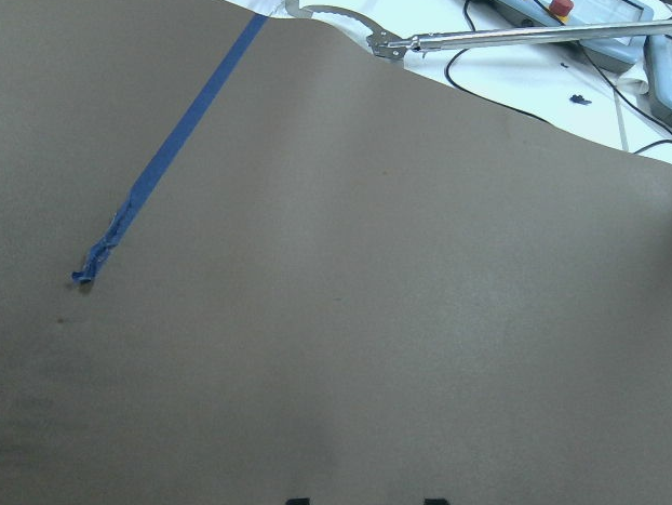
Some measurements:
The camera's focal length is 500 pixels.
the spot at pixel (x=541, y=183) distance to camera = 40 cm
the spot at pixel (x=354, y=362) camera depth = 28 cm
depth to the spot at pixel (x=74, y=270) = 26 cm
